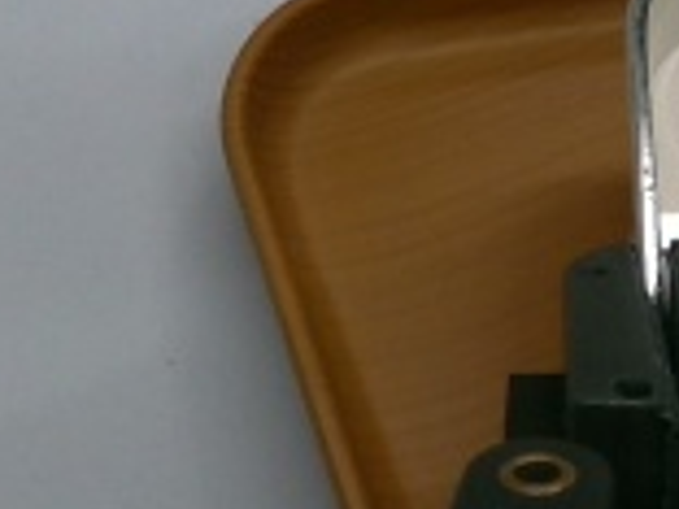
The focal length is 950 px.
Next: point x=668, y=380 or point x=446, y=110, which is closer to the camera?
Point x=668, y=380
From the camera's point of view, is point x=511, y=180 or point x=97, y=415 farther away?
Point x=511, y=180
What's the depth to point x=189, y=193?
151 mm
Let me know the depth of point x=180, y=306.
141 mm
